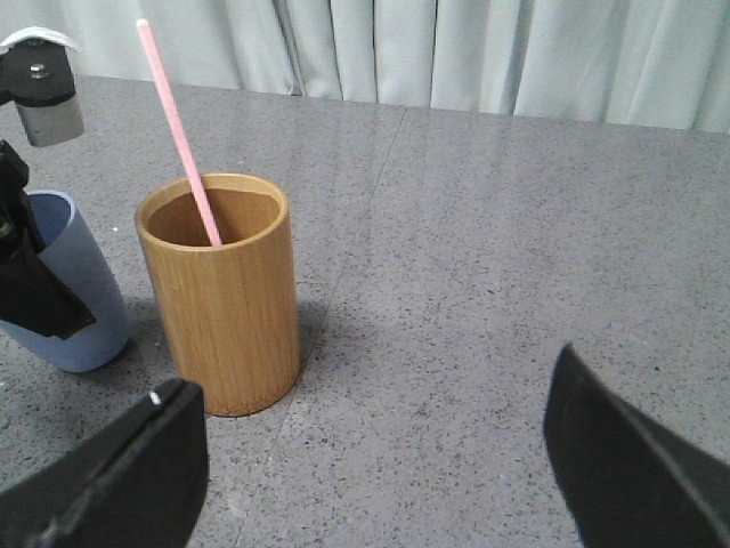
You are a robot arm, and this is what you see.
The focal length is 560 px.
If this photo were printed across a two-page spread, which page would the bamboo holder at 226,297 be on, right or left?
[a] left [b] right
[a]
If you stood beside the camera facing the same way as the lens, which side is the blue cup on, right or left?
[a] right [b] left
[b]
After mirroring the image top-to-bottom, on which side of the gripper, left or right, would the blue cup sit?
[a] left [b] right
[a]
